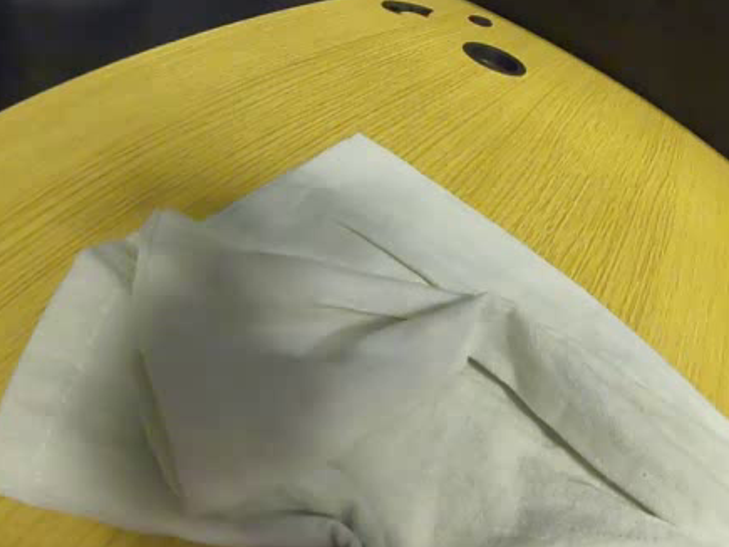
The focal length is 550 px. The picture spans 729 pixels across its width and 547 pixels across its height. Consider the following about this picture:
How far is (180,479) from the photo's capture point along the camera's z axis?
134 mm

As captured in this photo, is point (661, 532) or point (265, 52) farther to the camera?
point (265, 52)

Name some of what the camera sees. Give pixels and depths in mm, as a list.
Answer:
- trousers (451, 423): 165 mm

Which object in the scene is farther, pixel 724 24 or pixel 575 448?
pixel 724 24

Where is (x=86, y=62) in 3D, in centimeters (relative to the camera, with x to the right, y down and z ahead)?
(-27.4, -24.7, 44.7)

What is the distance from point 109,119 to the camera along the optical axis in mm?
241

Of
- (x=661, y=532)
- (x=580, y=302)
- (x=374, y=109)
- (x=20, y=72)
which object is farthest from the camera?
(x=20, y=72)

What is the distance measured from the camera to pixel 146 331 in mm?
163

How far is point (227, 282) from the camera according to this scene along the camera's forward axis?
0.592ft

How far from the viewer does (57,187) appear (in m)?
0.203

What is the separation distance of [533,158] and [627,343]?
0.145 meters

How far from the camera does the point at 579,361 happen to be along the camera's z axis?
187 millimetres

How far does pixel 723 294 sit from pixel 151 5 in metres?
0.543

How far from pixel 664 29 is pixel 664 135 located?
4.40 inches

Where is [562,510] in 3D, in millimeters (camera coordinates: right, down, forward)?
(64, 85, 148)

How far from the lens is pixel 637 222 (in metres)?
0.295

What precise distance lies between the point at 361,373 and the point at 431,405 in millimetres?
26

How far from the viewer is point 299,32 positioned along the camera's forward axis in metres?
0.351
